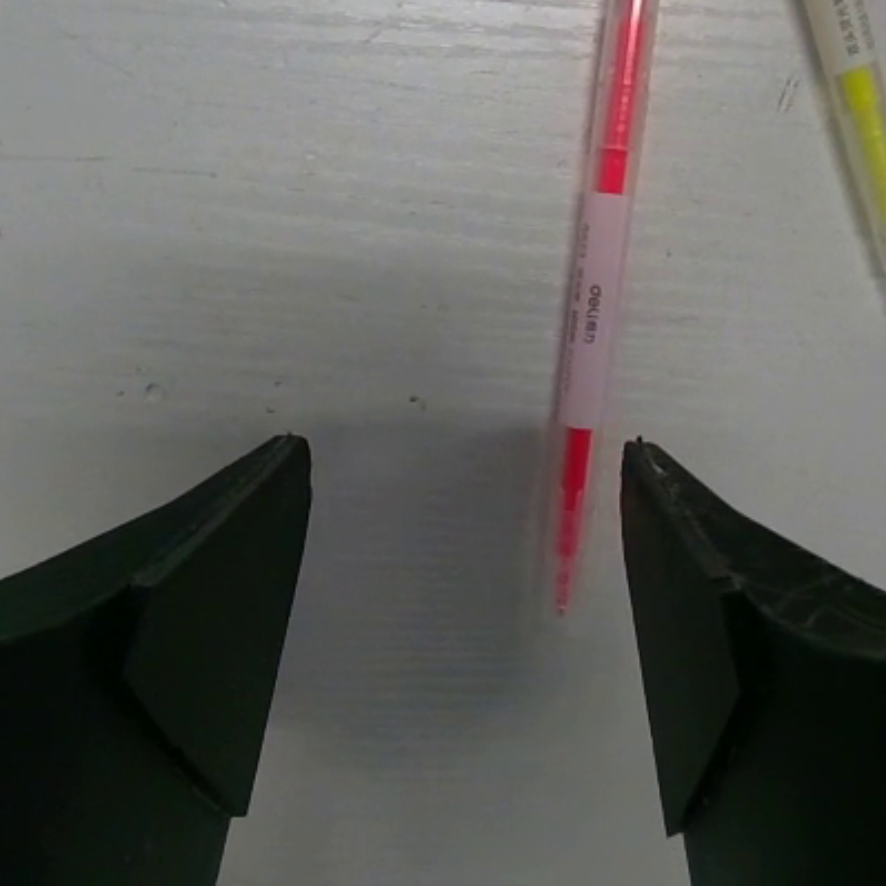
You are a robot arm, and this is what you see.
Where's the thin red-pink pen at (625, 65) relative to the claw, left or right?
right
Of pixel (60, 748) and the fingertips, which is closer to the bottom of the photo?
pixel (60, 748)
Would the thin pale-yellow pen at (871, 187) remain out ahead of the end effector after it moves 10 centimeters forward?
no
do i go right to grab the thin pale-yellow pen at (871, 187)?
yes
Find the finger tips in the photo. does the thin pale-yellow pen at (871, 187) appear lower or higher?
higher
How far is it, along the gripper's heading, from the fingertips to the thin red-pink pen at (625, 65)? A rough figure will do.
7 centimeters
